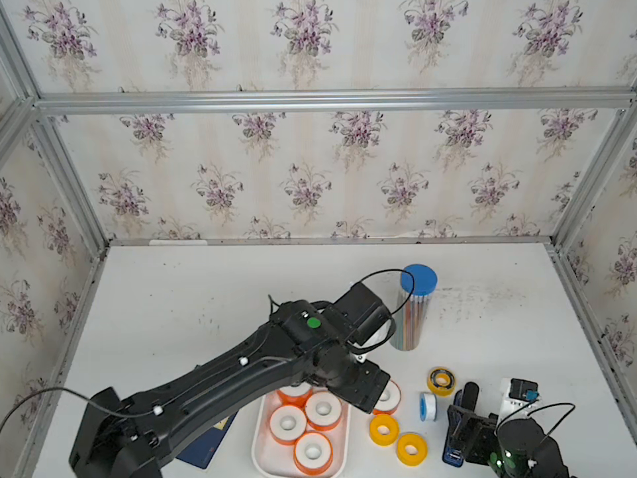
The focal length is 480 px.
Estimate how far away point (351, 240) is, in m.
1.279
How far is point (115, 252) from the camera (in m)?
1.245
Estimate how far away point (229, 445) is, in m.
0.892
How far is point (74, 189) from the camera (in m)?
1.112
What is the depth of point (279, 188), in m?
1.162
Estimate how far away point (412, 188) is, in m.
1.174
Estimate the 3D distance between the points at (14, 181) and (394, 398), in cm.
82.5
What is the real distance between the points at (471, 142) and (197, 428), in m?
0.890
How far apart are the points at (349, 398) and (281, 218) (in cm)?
64.8
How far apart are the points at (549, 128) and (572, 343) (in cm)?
47.2
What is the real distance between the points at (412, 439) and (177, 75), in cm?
83.2
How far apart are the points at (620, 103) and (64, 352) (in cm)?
128.6
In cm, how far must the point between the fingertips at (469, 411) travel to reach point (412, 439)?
12.9
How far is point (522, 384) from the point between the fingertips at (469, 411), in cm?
14.2
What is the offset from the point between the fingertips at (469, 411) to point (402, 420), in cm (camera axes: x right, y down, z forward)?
-9.6, 4.2, 10.0
